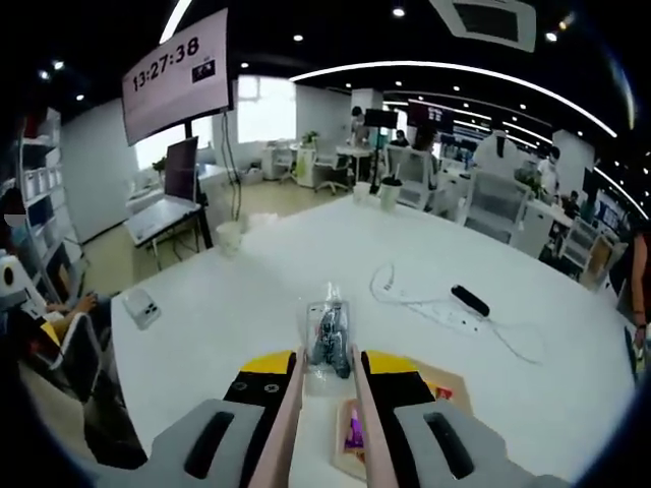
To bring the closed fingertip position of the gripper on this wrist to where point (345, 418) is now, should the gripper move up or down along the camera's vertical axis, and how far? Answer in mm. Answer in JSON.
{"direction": "down", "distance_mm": 174}

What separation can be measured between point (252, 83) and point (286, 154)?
209.1 centimetres

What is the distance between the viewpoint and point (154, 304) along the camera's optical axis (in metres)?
0.368

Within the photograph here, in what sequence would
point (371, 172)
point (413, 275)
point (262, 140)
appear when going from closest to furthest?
point (413, 275), point (371, 172), point (262, 140)

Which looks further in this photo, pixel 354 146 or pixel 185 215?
pixel 354 146

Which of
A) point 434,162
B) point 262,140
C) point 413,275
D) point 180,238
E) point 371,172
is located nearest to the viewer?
point 413,275

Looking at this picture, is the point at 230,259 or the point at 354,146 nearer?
the point at 230,259

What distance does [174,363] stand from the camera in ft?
0.903

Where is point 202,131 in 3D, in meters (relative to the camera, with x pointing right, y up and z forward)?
(-2.598, 2.480, 3.367)

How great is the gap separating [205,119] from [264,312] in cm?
473.9

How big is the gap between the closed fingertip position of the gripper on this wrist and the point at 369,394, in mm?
61

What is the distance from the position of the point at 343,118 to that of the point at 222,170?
5.186 meters

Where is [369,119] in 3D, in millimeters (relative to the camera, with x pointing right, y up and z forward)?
(732, 2396, 3318)

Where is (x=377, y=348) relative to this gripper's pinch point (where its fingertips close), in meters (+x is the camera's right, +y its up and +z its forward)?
(0.073, -0.112, 0.215)

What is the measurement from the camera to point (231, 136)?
154.79 inches

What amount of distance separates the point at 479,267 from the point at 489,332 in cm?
26.9

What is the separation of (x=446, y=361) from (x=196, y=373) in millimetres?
433

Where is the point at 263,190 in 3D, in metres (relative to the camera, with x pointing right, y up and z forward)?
(-1.259, 1.186, 3.915)

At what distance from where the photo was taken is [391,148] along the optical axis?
1.703 meters

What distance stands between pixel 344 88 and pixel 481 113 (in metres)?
4.070

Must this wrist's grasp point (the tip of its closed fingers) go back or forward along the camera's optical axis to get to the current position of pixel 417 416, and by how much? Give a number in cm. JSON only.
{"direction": "back", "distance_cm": 7.7}

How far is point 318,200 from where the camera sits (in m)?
3.358

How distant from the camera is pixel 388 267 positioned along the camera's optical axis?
551 mm

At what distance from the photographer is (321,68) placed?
3.493m

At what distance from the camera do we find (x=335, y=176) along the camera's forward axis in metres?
3.943

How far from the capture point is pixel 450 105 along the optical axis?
171.69 inches
